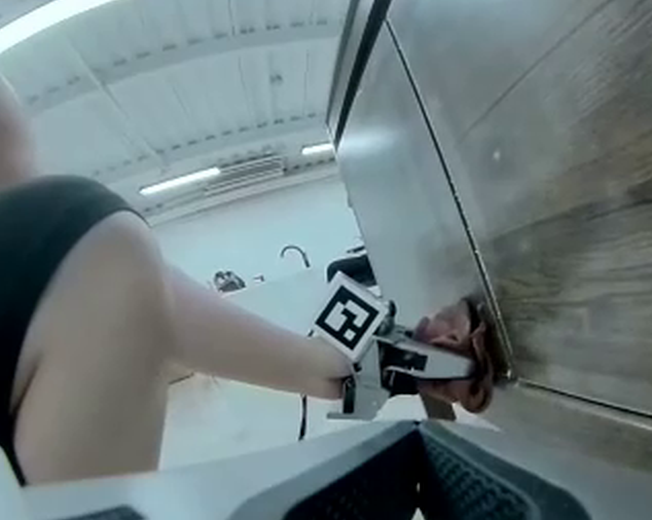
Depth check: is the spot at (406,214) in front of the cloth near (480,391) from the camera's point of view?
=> No.
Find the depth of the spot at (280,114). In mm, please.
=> Around 4056 mm.
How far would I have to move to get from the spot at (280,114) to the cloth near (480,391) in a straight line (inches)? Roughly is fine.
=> Roughly 172 in.
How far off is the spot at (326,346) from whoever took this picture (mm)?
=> I'd say 337 mm.
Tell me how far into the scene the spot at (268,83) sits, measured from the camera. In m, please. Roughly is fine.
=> About 3.42 m from the camera.
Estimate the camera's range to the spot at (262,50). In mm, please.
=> 2783 mm, roughly.
